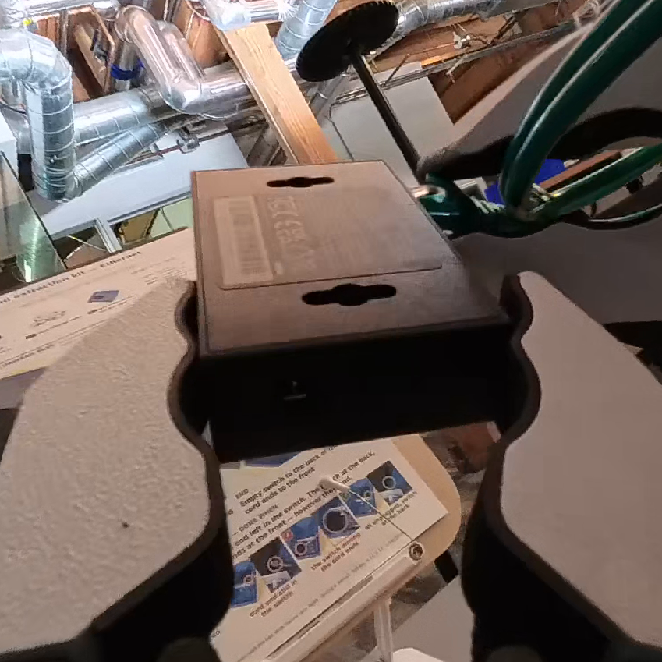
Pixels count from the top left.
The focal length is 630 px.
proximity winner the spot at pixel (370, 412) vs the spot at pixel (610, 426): The spot at pixel (610, 426)
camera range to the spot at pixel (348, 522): 50 cm
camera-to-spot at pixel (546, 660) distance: 7 cm
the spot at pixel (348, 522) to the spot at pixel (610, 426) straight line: 44 cm
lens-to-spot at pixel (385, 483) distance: 53 cm
